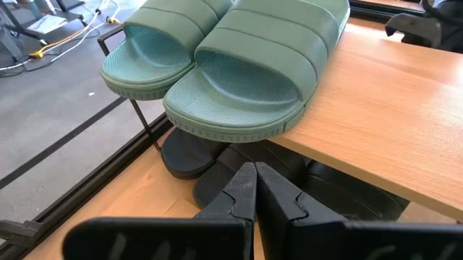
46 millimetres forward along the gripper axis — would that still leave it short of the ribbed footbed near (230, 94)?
yes
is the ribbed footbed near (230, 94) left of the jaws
yes
